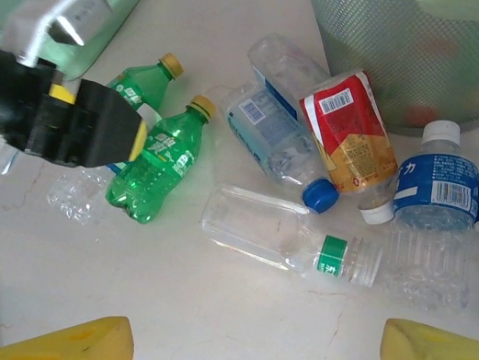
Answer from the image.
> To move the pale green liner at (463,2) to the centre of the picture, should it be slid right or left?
left
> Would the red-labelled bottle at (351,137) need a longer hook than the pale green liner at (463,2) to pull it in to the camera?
yes
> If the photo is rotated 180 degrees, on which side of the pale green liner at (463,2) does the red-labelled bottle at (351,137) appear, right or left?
right
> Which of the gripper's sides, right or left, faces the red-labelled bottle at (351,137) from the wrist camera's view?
right
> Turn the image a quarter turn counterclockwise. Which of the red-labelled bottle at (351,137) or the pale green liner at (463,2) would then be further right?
the red-labelled bottle
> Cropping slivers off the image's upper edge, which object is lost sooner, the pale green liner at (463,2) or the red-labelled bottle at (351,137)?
the pale green liner
